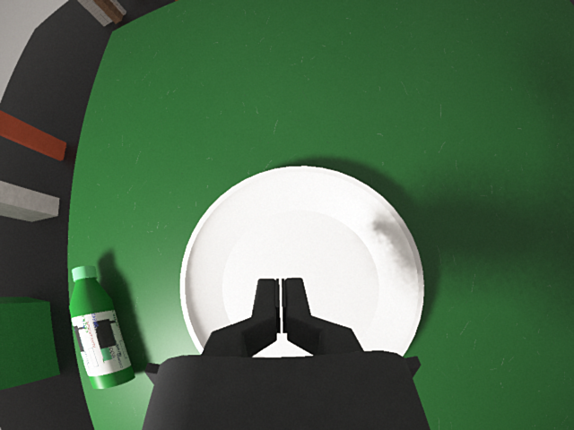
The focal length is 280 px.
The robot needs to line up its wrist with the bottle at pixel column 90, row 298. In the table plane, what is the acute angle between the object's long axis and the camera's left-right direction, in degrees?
About 71 deg

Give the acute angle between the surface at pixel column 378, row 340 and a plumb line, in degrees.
About 63 deg

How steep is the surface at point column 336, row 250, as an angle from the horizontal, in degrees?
About 0 deg

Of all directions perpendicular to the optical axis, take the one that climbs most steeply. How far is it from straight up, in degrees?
About 76 deg

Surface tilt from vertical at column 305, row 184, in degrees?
About 55 deg

